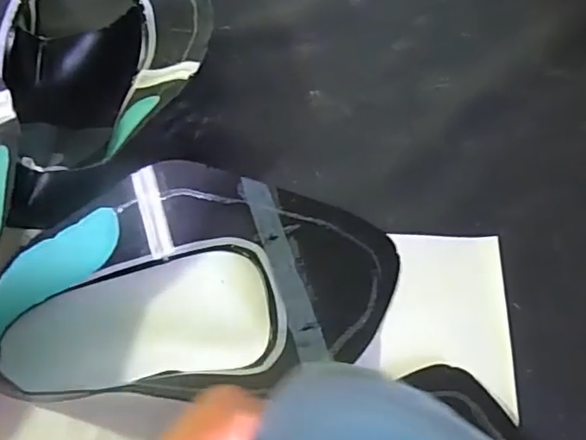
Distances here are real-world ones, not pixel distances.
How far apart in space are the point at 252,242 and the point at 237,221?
0.019m

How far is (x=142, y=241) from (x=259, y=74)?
172 millimetres

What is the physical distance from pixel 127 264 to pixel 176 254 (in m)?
0.032

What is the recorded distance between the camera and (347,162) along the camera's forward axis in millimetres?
407

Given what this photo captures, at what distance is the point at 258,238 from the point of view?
0.376 m

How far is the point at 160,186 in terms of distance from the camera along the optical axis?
1.169 feet

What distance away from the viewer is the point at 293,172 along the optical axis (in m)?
0.404

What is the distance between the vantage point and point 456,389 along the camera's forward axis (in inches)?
13.29

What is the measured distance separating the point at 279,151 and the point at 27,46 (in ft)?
0.633

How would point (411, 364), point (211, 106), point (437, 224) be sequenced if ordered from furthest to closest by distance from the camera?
point (211, 106) → point (437, 224) → point (411, 364)

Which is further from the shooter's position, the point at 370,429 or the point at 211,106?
the point at 211,106

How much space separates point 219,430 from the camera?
0.551ft

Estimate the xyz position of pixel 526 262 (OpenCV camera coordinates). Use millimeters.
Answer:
(152, 27, 374)

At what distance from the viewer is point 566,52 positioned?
0.442 metres

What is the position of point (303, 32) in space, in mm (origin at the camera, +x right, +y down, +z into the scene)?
(9, -156, 461)

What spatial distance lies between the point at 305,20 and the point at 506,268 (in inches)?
10.03

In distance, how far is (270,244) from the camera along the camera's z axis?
0.374 metres

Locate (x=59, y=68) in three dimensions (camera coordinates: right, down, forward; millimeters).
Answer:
(-166, -108, 389)

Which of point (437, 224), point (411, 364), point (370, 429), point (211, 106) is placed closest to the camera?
point (370, 429)

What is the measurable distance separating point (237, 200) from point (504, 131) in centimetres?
20.5

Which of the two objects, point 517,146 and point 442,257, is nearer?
point 442,257

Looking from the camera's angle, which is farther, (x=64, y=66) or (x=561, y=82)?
(x=561, y=82)

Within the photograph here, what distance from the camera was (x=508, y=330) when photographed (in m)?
0.353
